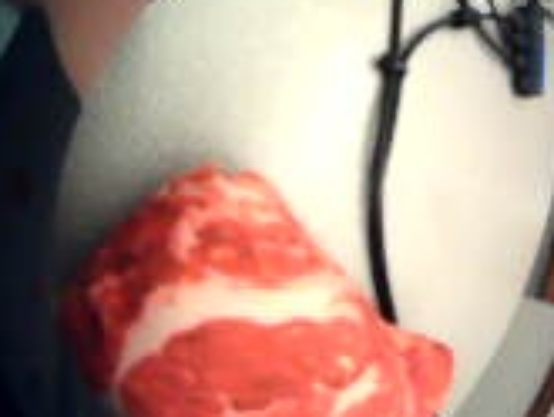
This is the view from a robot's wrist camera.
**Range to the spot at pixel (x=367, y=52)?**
About 11.9 cm.

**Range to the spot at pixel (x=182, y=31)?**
About 10.0 cm.

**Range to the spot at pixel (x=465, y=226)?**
About 18.1 cm.

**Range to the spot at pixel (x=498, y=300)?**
About 24.3 cm.

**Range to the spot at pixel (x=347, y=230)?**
About 15.0 cm.

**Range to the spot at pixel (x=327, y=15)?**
About 10.8 cm.

